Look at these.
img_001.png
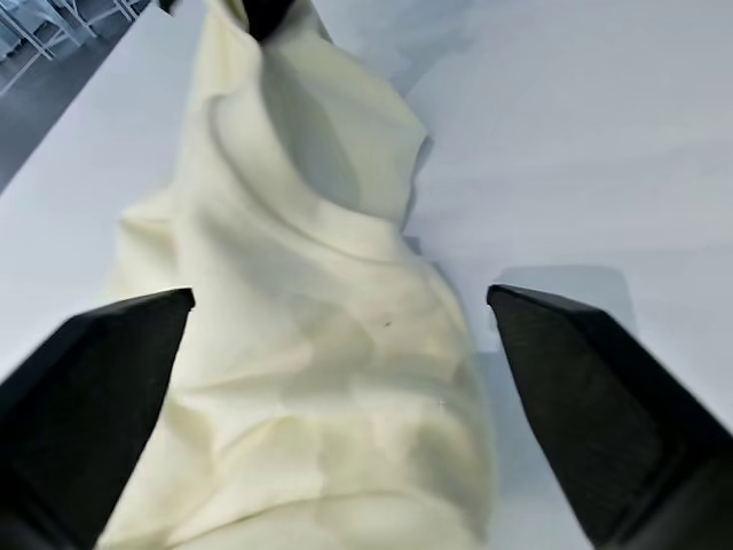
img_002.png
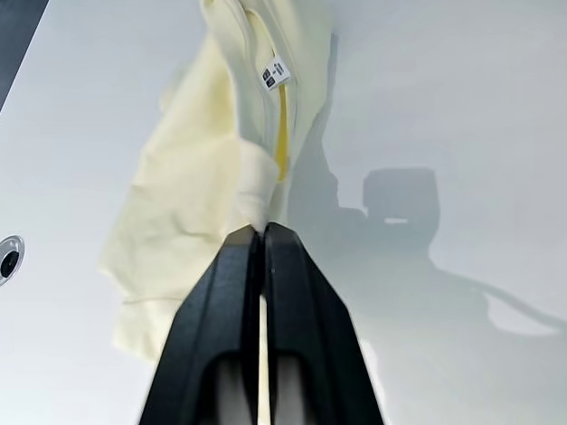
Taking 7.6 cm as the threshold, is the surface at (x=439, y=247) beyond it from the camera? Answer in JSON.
{"result": true}

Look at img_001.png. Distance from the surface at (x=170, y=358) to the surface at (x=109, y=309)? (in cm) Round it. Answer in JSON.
{"result_cm": 2}

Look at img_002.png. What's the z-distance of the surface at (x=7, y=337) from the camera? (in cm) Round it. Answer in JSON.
{"result_cm": 28}

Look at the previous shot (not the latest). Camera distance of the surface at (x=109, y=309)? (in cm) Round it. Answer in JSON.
{"result_cm": 7}

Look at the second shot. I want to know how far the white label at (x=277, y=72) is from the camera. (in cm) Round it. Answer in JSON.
{"result_cm": 17}

